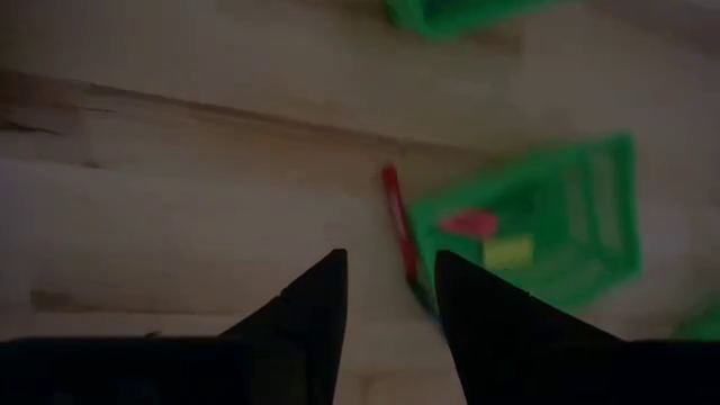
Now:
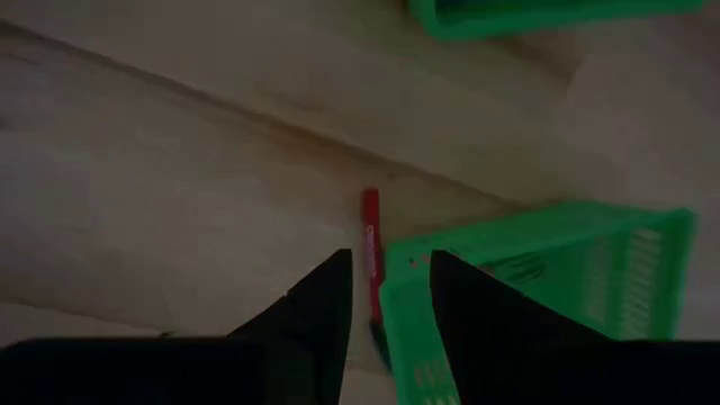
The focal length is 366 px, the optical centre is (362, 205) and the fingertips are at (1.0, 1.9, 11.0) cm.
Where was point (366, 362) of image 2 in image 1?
[408, 312]
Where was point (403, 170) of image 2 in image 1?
[411, 145]
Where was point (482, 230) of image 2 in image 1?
[479, 180]
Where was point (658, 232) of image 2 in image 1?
[608, 155]
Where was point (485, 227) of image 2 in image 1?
[481, 178]
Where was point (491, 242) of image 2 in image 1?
[488, 184]
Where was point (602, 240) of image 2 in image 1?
[567, 172]
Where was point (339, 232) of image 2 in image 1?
[369, 205]
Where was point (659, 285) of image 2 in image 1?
[618, 200]
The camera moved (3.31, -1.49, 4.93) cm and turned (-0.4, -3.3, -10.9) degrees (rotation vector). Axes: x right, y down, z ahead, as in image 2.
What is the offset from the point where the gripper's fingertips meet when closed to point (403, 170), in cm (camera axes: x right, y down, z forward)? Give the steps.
Match in image 1: (411, 145)
Lens distortion: small
Corrected for the turn = (411, 145) rotated by (0.4, 3.3, 10.9) degrees = (443, 154)
Disparity in x = 443 - 403 = 40 px
Pixels from centre = 443 - 362 = 81 px
Depth = (focal length * move right - pixels from centre * move ahead) / disparity = (366 * 3.31 - 81 * 4.93) / 40 = (1211.46 - 399.33) / 40 = 812.13 / 40 = 20.3 cm
Right of the camera = (x - centre x) * depth / focal length = (403 - 362) * 20.3 / 366 = 2.3 cm
Down from the camera = (y - centre y) * depth / focal length = (170 - 205) * 20.3 / 366 = -1.9 cm
Offset = (right, down, depth) - fingertips = (2.3, -1.9, 20.3) - (1.0, 1.9, 11.0) = (1.3, -3.8, 9.3) cm
Between the fingers? no
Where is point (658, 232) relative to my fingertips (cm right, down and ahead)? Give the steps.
Match in image 1: (608, 155)
Lens distortion: small
Corrected for the turn = (608, 155) rotated by (0.4, 3.3, 10.9) degrees = (646, 202)
Disparity in y = 202 - 232 = -30 px
Pixels from centre = 202 - 205 = -3 px
Depth = (focal length * move down - pixels from centre * move ahead) / disparity = (366 * (-1.49) - (-3) * 4.93) / (-30) = (-545.34 - (-14.79)) / (-30) = -530.55 / (-30) = 17.7 cm
Right of the camera ≈ 14.6 cm
Down from the camera ≈ 1.3 cm
Offset = (right, down, depth) - fingertips = (14.6, 1.3, 17.7) - (1.0, 1.9, 11.0) = (13.6, -0.6, 6.7) cm
Between the fingers? no
